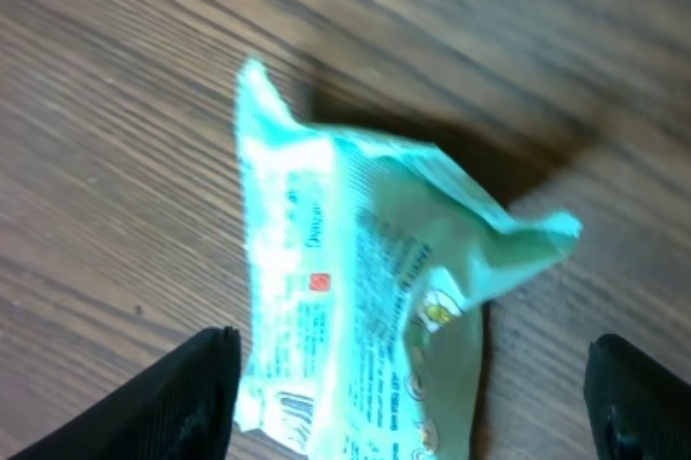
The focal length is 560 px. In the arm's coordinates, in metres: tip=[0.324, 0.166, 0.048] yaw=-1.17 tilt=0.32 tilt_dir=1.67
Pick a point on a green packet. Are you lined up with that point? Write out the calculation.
Green packet: pixel (388, 246)
Spot straight below the gripper: (439, 303)
Error right in the picture ≈ -0.012 m
Error up in the picture ≈ 0.010 m
Picture right, in the arm's axes = (cos(yaw), sin(yaw)) = (cos(-1.17), sin(-1.17)) = (0.390, -0.921)
Picture up, in the arm's axes = (-sin(yaw), cos(yaw)) = (0.921, 0.390)
Move = error right × picture right + error up × picture up = -0.012 × (0.390, -0.921) + 0.010 × (0.921, 0.390) = (0.005, 0.015) m
New position = tip + move = (0.324, 0.166) + (0.005, 0.015) = (0.329, 0.181) m
Length of the move = √(0.005² + 0.015²) = 0.016 m
Lined up (within 0.02 m)? 0.016 < 0.02, so yes
